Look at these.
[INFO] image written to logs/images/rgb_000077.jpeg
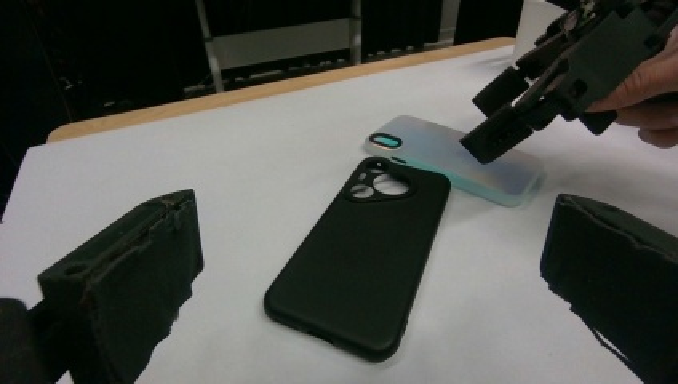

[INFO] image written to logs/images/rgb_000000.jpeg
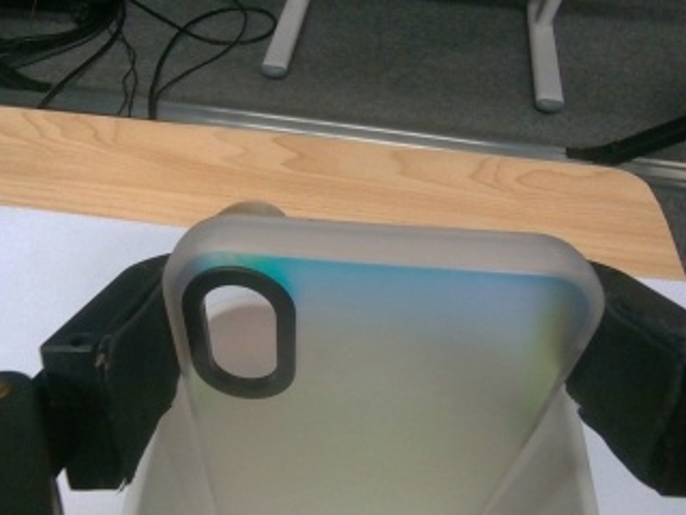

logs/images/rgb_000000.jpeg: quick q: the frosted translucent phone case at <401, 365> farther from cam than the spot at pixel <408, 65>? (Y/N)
N
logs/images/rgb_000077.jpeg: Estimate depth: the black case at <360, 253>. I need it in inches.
Around 8.5 inches.
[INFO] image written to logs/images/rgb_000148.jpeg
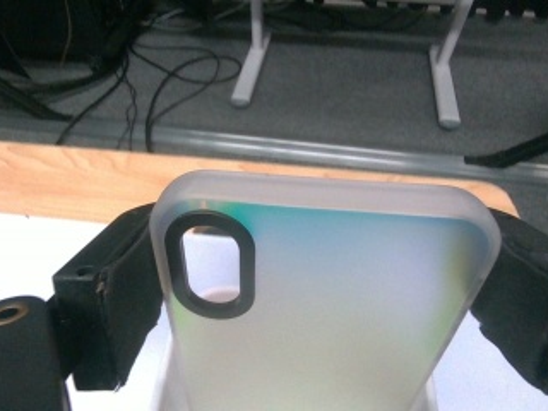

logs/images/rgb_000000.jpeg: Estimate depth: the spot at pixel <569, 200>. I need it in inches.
About 11.7 inches from the camera.
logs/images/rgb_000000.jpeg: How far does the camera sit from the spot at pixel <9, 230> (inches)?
9.4 inches or so.
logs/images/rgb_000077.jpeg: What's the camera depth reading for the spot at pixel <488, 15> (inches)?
I'd say 52.9 inches.
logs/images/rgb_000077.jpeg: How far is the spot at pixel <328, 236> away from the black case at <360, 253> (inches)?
Straight line: 1.0 inches.
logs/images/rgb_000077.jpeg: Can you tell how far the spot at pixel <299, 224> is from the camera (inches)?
Maybe 9.9 inches.
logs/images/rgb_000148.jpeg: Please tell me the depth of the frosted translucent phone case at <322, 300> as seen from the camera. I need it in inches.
I'd say 3.1 inches.
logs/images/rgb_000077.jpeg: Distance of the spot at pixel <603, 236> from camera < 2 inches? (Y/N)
N
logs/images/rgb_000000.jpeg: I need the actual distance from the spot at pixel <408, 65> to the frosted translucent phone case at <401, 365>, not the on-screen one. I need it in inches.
They're about 55.2 inches apart.
